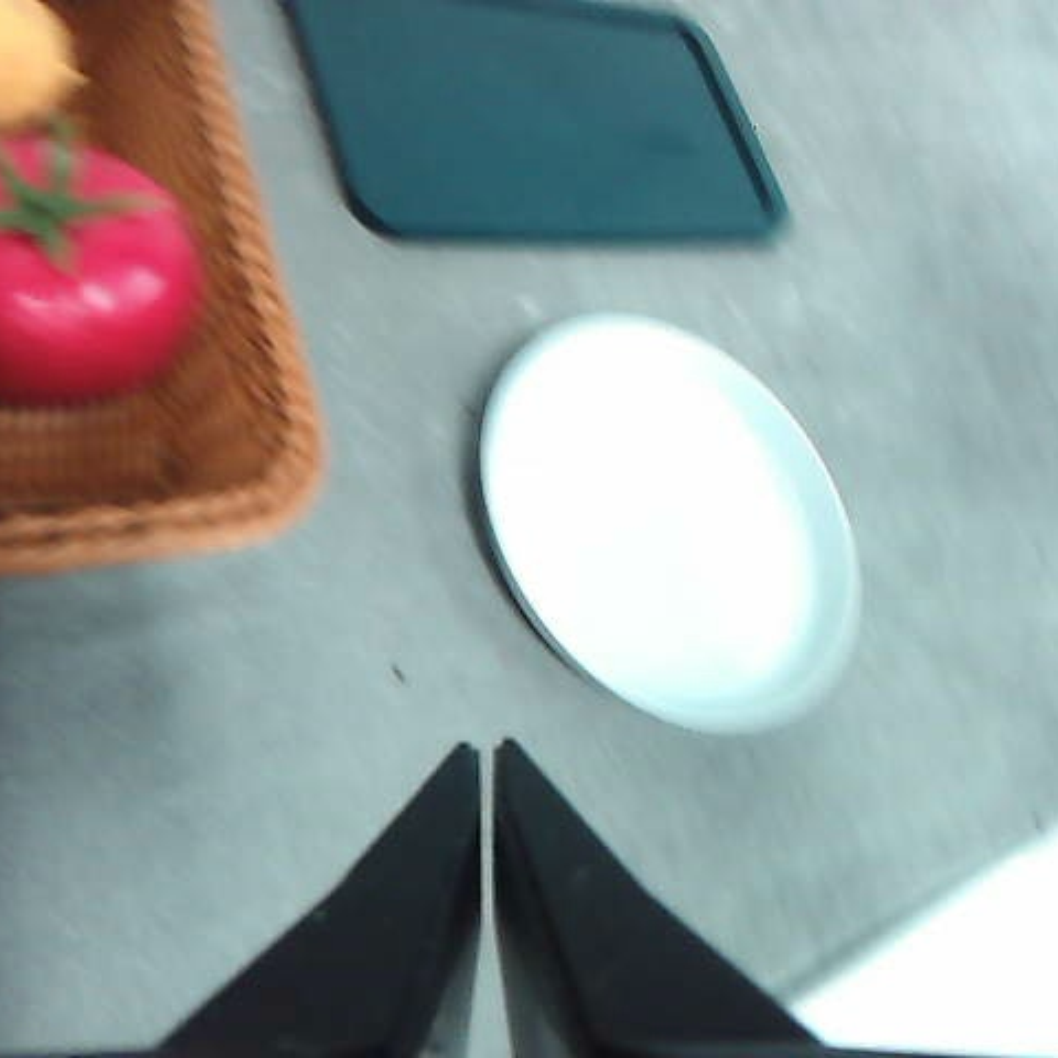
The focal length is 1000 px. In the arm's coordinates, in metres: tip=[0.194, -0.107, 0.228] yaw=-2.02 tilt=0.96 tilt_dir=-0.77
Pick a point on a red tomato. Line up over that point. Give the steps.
Red tomato: pixel (42, 294)
Spot straight below the gripper: (199, 975)
Gap right in the image: about -0.078 m
Gap up in the image: about 0.155 m
Image right, in the arm's axes = (cos(yaw), sin(yaw)) = (cos(-2.02), sin(-2.02)) = (-0.434, -0.901)
Image up, in the arm's axes = (-sin(yaw), cos(yaw)) = (0.901, -0.434)
Move = gap right * image right + gap up * image up = -0.078 * (-0.434, -0.901) + 0.155 * (0.901, -0.434) = (0.174, 0.003) m
Goal = tip + move = (0.194, -0.107) + (0.174, 0.003) = (0.368, -0.104) m
Length of the move = sqrt(0.174^2 + 0.003^2) = 0.174 m
Lined up before moving (within 0.02 m)? 0.174 >= 0.02, so no
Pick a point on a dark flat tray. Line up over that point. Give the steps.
Dark flat tray: pixel (538, 115)
Spot straight below the gripper: (199, 975)
Gap right in the image: about 0.107 m
Gap up in the image: about 0.398 m
Image right, in the arm's axes = (cos(yaw), sin(yaw)) = (cos(-2.02), sin(-2.02)) = (-0.434, -0.901)
Image up, in the arm's axes = (-sin(yaw), cos(yaw)) = (0.901, -0.434)
Move = gap right * image right + gap up * image up = 0.107 * (-0.434, -0.901) + 0.398 * (0.901, -0.434) = (0.312, -0.269) m
Goal = tip + move = (0.194, -0.107) + (0.312, -0.269) = (0.506, -0.376) m
Length of the move = sqrt(0.312^2 + (-0.269)^2) = 0.412 m
Lined up before moving (within 0.02 m)? 0.412 >= 0.02, so no
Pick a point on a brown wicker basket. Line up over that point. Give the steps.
Brown wicker basket: pixel (241, 375)
Spot straight below the gripper: (199, 975)
Gap right in the image: about -0.022 m, ignoring height (the point only appears right of the landing spot because of the viewpoint)
Gap up in the image: about 0.167 m
Image right, in the arm's axes = (cos(yaw), sin(yaw)) = (cos(-2.02), sin(-2.02)) = (-0.434, -0.901)
Image up, in the arm's axes = (-sin(yaw), cos(yaw)) = (0.901, -0.434)
Move = gap right * image right + gap up * image up = -0.022 * (-0.434, -0.901) + 0.167 * (0.901, -0.434) = (0.160, -0.053) m
Goal = tip + move = (0.194, -0.107) + (0.160, -0.053) = (0.354, -0.160) m
Length of the move = sqrt(0.160^2 + (-0.053)^2) = 0.169 m
Lined up before moving (within 0.02 m)? 0.169 >= 0.02, so no
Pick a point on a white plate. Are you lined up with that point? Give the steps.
White plate: pixel (671, 519)
Spot straight below the gripper: (199, 975)
Gap right in the image: about 0.174 m
Gap up in the image: about 0.188 m
Image right, in the arm's axes = (cos(yaw), sin(yaw)) = (cos(-2.02), sin(-2.02)) = (-0.434, -0.901)
Image up, in the arm's axes = (-sin(yaw), cos(yaw)) = (0.901, -0.434)
Move = gap right * image right + gap up * image up = 0.174 * (-0.434, -0.901) + 0.188 * (0.901, -0.434) = (0.094, -0.238) m
Goal = tip + move = (0.194, -0.107) + (0.094, -0.238) = (0.288, -0.345) m
Length of the move = sqrt(0.094^2 + (-0.238)^2) = 0.256 m
Lined up (within 0.02 m)? 0.256 >= 0.02, so no
